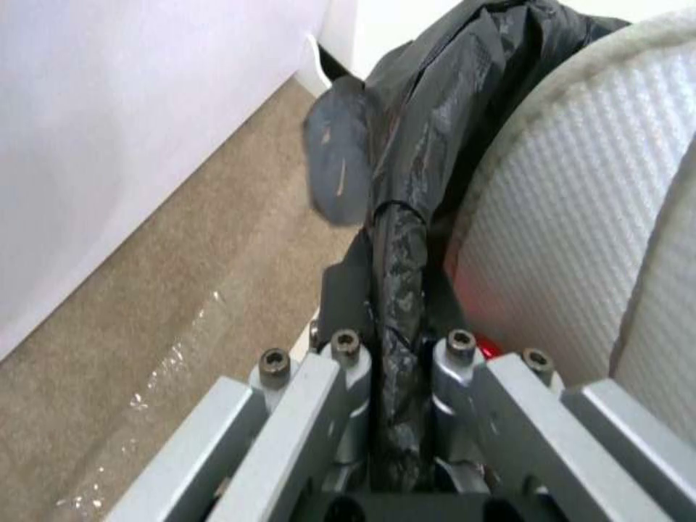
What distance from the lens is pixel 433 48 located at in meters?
0.120

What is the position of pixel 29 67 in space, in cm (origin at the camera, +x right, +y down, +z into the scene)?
(-27.9, -12.8, 31.0)

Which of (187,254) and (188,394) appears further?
(187,254)

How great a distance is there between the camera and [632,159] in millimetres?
121

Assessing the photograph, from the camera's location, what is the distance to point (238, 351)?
23.55 inches

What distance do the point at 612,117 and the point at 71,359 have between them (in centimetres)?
61.9

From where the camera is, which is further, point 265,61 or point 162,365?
point 265,61

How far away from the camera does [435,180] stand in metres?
0.110

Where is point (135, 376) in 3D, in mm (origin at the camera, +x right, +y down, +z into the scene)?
(-309, 127, 517)

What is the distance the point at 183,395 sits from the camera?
53.4cm

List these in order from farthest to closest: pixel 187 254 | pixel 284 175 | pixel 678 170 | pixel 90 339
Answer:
pixel 284 175
pixel 187 254
pixel 90 339
pixel 678 170

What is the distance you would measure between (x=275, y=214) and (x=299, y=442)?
2.349ft

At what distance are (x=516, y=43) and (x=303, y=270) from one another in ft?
2.074

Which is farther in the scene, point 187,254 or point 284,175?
point 284,175

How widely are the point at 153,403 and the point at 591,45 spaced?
0.575 m

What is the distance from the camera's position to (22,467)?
1.394 ft

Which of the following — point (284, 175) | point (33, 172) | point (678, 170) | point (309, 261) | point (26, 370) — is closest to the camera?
point (678, 170)

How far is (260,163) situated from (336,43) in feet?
1.449

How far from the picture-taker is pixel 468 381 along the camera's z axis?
0.090 meters

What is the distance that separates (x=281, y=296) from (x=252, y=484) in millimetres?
631

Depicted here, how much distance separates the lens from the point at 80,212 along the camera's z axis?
0.457m

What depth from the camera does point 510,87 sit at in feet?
0.421

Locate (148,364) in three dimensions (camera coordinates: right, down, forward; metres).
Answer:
(-0.299, 0.116, 0.532)
